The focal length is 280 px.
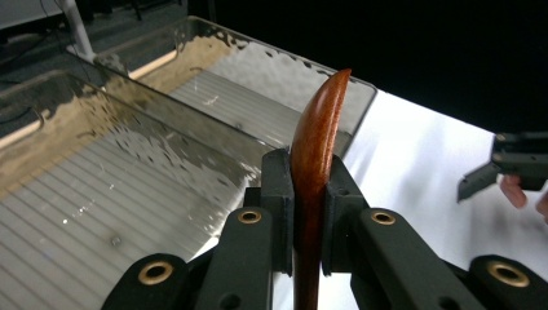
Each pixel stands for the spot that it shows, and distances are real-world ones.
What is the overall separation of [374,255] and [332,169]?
37 mm

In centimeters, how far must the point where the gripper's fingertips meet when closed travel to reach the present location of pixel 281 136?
23.5

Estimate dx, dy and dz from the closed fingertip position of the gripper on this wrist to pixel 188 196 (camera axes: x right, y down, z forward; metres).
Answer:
(-0.092, 0.033, 0.156)

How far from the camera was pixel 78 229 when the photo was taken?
235 mm

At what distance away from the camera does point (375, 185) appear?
0.313 meters

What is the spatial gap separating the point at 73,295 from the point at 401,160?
1.140 ft

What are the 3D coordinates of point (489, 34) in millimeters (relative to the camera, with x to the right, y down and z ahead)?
(429, -241, 554)

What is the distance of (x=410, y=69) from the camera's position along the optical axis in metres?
0.662

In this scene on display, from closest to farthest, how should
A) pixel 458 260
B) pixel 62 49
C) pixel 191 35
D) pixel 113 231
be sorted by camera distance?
pixel 113 231 → pixel 458 260 → pixel 191 35 → pixel 62 49

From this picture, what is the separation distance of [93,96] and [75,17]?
1.589 metres

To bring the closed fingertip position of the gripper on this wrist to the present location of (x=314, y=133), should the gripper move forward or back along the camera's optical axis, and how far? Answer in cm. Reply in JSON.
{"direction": "back", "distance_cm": 2.8}

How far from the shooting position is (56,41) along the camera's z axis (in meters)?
1.643

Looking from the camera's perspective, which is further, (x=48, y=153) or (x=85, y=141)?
(x=85, y=141)

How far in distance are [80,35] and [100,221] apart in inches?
65.06

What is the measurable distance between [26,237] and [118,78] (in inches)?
6.19

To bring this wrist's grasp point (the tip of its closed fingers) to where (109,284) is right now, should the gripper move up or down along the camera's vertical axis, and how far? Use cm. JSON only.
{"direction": "down", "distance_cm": 9.1}

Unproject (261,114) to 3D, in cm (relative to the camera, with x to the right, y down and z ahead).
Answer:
(-1.6, -5.4, 37.0)

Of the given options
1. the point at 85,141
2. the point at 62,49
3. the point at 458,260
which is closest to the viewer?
the point at 458,260

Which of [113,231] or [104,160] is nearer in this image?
[113,231]

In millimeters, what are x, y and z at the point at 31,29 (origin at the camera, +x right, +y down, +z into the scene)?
(-1451, -755, 1669)

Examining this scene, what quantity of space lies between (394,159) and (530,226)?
0.155 meters

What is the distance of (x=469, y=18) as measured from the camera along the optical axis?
556 mm

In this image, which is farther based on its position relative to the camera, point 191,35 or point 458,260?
point 191,35

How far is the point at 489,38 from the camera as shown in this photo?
0.558 metres

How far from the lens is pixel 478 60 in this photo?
0.586 m

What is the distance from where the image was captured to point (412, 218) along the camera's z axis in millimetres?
289

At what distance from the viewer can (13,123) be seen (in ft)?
0.799
